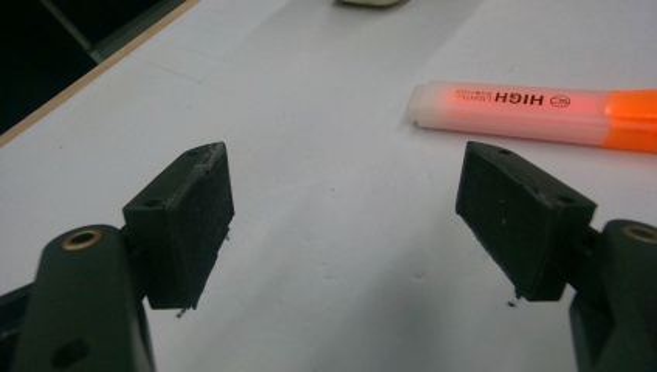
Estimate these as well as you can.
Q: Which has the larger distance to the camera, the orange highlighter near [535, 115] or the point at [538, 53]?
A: point at [538, 53]
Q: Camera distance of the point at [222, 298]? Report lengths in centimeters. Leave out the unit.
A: 14.8
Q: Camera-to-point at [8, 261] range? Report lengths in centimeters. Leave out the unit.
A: 20.8
